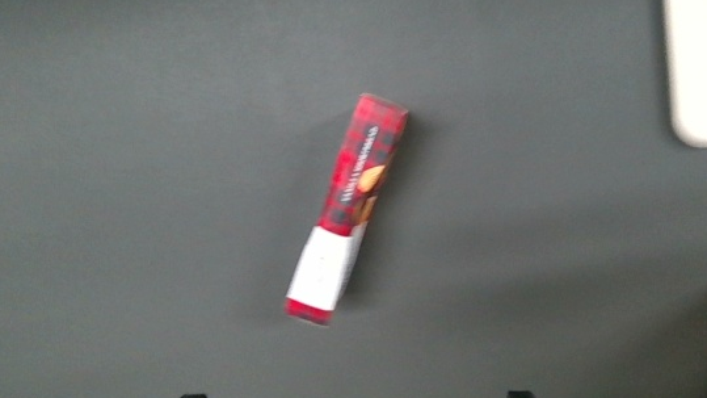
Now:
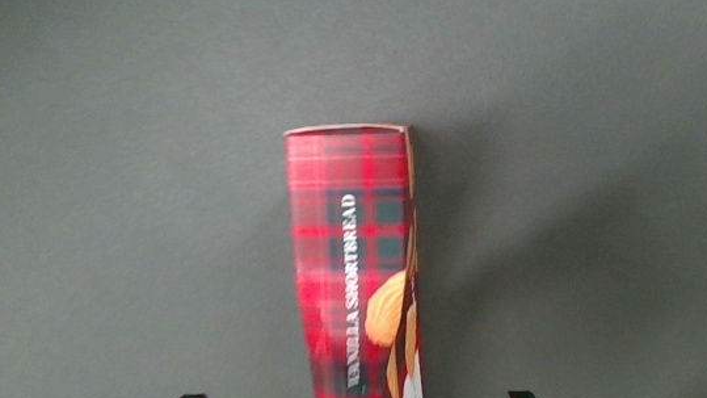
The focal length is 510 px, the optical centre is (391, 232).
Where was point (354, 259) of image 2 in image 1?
[366, 153]
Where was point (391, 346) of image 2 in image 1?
[366, 193]
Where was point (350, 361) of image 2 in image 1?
[347, 191]
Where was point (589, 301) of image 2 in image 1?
[457, 234]
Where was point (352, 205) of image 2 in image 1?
[374, 132]
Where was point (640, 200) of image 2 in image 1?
[500, 194]
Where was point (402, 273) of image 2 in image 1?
[382, 166]
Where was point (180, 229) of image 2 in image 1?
[273, 112]
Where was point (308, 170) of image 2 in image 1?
[364, 111]
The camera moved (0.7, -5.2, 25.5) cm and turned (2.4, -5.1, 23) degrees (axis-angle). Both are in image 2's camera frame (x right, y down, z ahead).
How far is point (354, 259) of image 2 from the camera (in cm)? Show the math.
Same point in image 1: (366, 153)
Lens distortion: small
With the camera's turn undone = (366, 153) rotated by (-2.4, 5.1, -23) degrees = (386, 181)
Disparity in y = 181 - 259 = -78 px
Pixels from centre = 181 - 232 = -51 px
Depth = (focal length × move down - pixels from centre × move ahead) / disparity = (510 × (-5.2) - (-51) × 25.5) / (-78) = (-2652 - (-1300.5)) / (-78) = -1351.5 / (-78) = 17.3 cm
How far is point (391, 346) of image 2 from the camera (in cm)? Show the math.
Same point in image 1: (366, 193)
Lens distortion: small
With the camera's turn undone = (366, 193) rotated by (-2.4, 5.1, -23) degrees = (401, 218)
Disparity in y = 218 - 346 = -128 px
Pixels from centre = 218 - 232 = -14 px
Depth = (focal length × move down - pixels from centre × move ahead) / disparity = (510 × (-5.2) - (-14) × 25.5) / (-128) = (-2652 - (-357)) / (-128) = -2295 / (-128) = 17.9 cm
